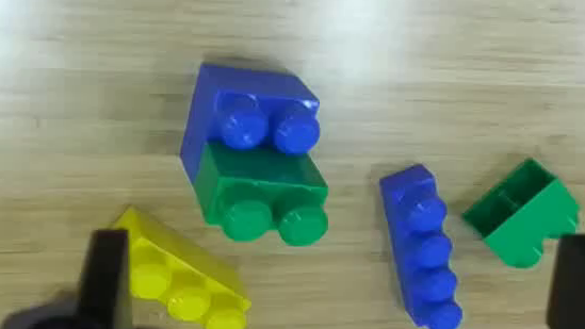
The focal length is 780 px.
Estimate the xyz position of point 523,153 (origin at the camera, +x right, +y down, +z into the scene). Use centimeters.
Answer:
(15.9, -0.7, 56.8)

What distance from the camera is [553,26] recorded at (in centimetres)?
52.4

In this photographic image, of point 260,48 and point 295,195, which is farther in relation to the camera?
point 260,48

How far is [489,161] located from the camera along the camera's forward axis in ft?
1.843

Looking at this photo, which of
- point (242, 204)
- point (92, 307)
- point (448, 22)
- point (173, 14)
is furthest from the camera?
point (448, 22)

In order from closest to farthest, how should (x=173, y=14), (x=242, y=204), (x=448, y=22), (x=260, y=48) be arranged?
(x=242, y=204) → (x=173, y=14) → (x=260, y=48) → (x=448, y=22)

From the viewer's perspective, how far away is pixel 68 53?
1.401ft

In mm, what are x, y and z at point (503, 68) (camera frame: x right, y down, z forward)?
(135, -62, 528)

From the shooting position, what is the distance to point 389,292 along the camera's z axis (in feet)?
1.946

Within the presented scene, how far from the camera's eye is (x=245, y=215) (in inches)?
15.73

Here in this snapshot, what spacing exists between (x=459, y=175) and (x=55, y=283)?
11.23 inches

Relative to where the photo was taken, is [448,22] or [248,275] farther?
[248,275]

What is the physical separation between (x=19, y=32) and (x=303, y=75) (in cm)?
17.1

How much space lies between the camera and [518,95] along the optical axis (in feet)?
1.779

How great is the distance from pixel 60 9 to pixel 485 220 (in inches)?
12.85

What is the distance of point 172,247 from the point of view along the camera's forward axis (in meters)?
0.478

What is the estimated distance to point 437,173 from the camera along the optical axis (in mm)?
553

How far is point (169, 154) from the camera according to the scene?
479 mm

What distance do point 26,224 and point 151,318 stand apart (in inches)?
4.67

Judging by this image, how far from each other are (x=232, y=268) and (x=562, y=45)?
262 mm

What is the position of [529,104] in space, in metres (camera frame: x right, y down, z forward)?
(0.157, -0.040, 0.549)

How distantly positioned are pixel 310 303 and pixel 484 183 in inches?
5.90
